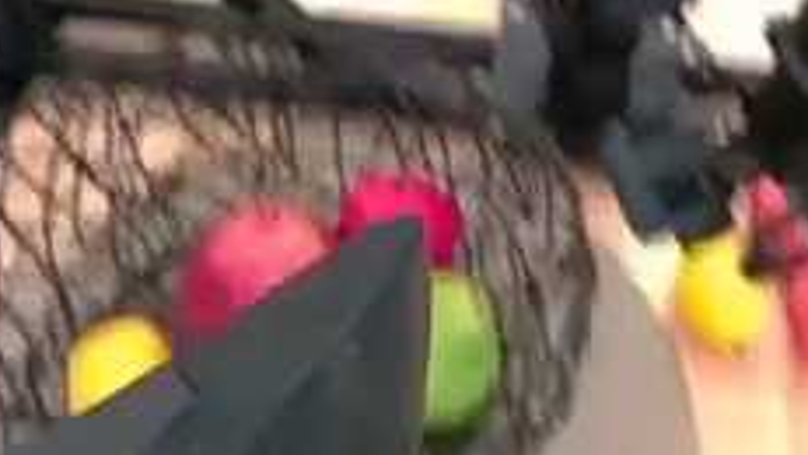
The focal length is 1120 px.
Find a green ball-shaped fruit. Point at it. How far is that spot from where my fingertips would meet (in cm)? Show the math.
Where the fingertips would meet: at (674, 281), depth: about 10.9 cm
Green ball-shaped fruit: at (466, 337), depth: about 54.6 cm
Ahead = object depth - fingertip depth = 54.6 - 10.9 = 43.7 cm
Right of the fingertips: about -5.9 cm
Down from the fingertips: about 10.2 cm
Total distance = sqrt(ahead^2 + right^2 + down^2) = sqrt(43.7^2 + (-5.9)^2 + 10.2^2) = 45.3 cm
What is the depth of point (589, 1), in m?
0.64
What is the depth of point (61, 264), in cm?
61.6
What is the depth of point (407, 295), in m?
0.10
